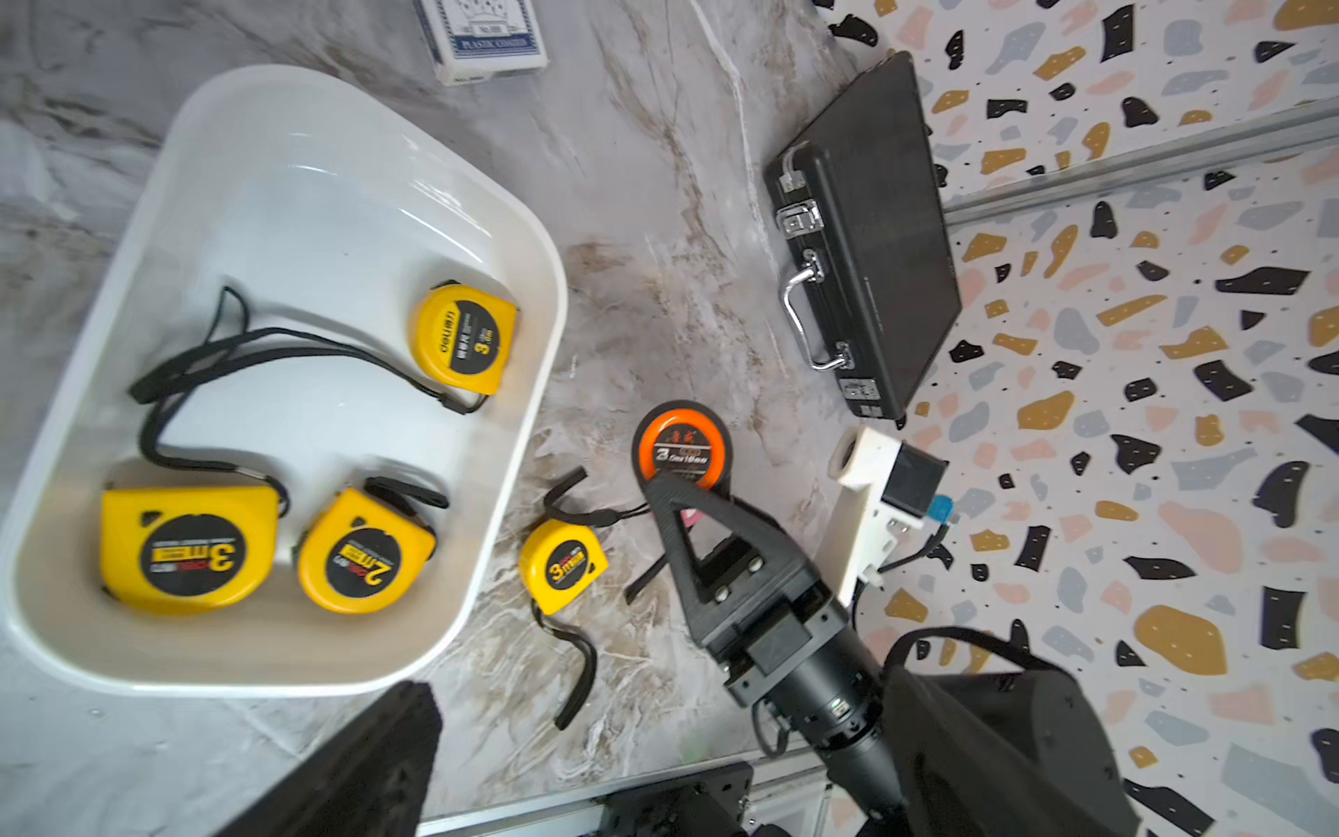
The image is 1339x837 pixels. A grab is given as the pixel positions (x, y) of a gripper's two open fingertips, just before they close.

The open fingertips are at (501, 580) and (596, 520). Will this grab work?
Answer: Yes

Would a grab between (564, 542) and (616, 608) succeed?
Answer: No

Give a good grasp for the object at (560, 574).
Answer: [[509, 591], [593, 523]]

